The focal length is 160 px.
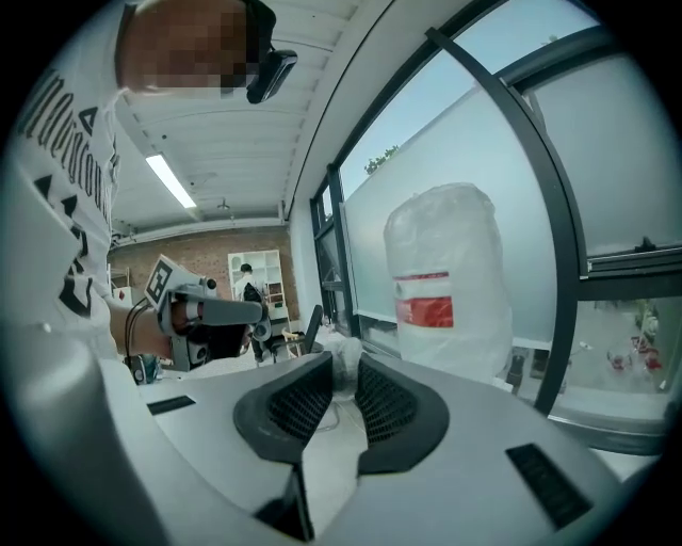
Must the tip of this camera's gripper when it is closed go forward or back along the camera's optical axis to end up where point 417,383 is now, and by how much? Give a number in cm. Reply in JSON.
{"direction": "back", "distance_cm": 4.8}

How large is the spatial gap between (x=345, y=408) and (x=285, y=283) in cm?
266.0

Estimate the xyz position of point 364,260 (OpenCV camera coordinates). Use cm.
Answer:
(20.6, -13.2, 154.7)

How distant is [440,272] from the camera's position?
24.6 cm

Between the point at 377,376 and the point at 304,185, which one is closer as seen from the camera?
the point at 377,376

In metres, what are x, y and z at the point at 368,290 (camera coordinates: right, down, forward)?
(0.242, 0.163, 1.574)

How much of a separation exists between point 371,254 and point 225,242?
3.191m

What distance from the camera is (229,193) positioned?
226.4 cm

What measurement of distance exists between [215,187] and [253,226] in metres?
1.175

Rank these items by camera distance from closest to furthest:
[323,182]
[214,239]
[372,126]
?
[372,126], [323,182], [214,239]

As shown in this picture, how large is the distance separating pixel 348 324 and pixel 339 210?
135.5 cm

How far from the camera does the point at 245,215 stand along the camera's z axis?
2987 mm

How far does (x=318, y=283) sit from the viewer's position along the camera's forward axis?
2671 mm

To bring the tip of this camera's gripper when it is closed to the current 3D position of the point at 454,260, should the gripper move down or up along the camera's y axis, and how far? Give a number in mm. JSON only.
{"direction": "up", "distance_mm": 75}

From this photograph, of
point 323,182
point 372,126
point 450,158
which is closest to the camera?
point 450,158

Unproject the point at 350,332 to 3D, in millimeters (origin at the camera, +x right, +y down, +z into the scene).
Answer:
(74, 698, 1861)

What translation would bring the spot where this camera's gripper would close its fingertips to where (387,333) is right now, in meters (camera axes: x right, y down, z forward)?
(0.434, 0.527, 1.386)

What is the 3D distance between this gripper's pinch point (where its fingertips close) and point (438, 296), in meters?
0.222

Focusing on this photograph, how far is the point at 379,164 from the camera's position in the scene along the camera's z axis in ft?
3.784

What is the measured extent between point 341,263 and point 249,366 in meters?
2.201

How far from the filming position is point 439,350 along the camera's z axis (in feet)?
0.817

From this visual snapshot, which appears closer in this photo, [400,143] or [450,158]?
[450,158]

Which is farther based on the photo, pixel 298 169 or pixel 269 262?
pixel 269 262

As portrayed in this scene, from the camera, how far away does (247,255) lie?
9.791ft

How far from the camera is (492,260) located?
0.707ft

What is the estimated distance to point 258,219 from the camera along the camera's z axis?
301.6 centimetres

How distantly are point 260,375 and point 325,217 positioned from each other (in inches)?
102.87
